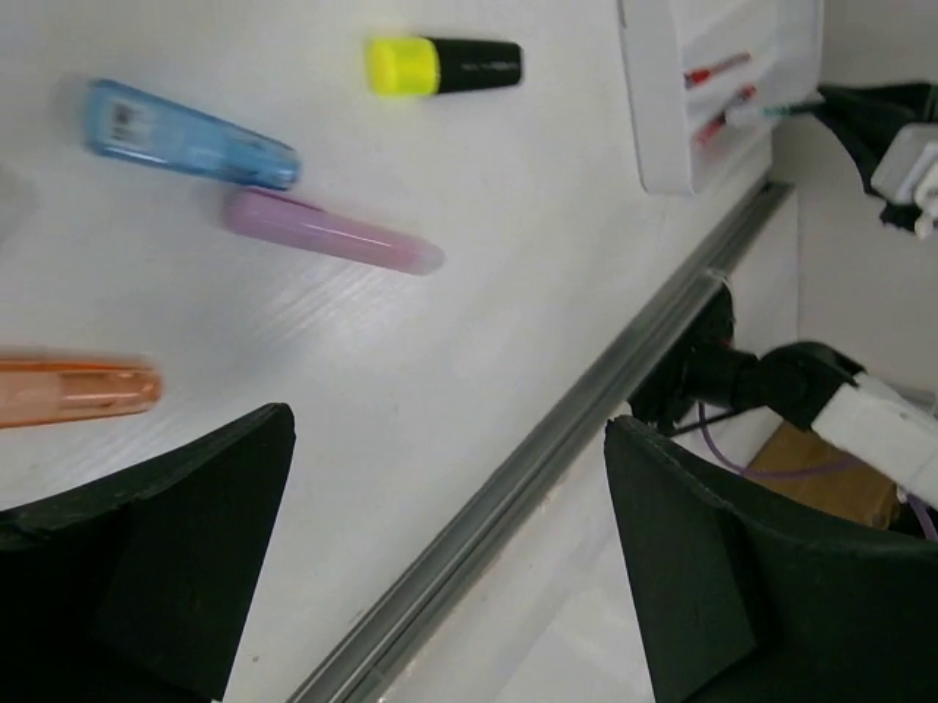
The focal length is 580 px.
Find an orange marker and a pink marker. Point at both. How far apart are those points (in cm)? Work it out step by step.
Orange marker: pixel (72, 391), depth ≈ 21.8 cm
Pink marker: pixel (330, 233), depth ≈ 27.2 cm
Gap in the image plane ≈ 11.2 cm
Depth gap = 27.2 - 21.8 = 5.4 cm
Total distance = sqrt(gap in the image plane^2 + depth gap^2) = sqrt(11.2^2 + 5.4^2) = 12.4 cm
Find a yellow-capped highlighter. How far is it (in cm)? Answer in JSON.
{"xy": [443, 65], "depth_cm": 29.3}
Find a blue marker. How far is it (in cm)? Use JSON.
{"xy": [188, 134], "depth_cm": 22.2}
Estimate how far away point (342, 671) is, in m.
0.373
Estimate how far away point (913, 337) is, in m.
0.724
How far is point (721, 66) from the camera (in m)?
0.513
